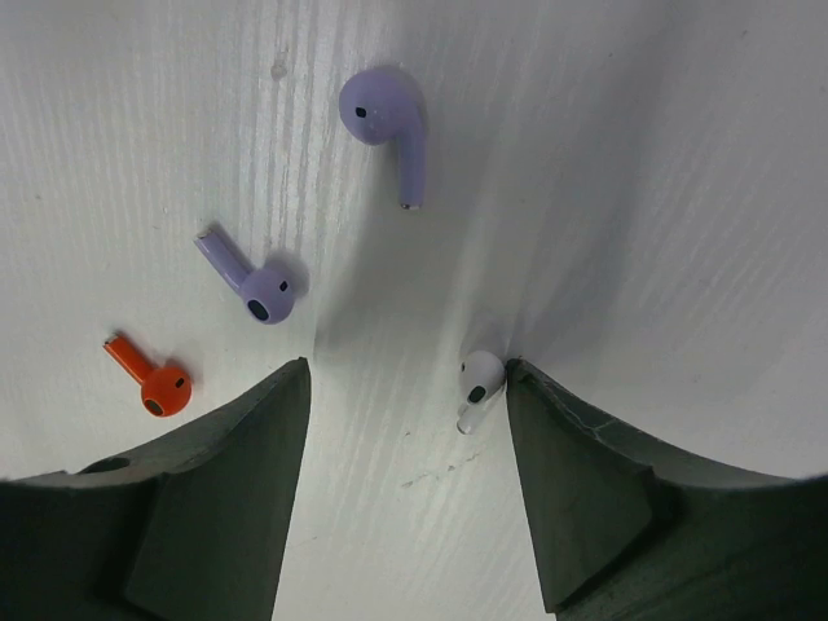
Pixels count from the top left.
Are the gripper and the red earbud at (152, 378) aligned to within 2 inches?
Options: No | Yes
No
By how much should the gripper move forward to bring its tips level with the purple earbud at (384, 123)?
0.7 inches.
Figure out whether the white earbud at (478, 388) lies left or right of the hand.
Options: right | left
right
What's the distance from my viewpoint to the red earbud at (152, 378)?
Options: 11.2 inches | 20.0 inches | 6.3 inches
6.3 inches
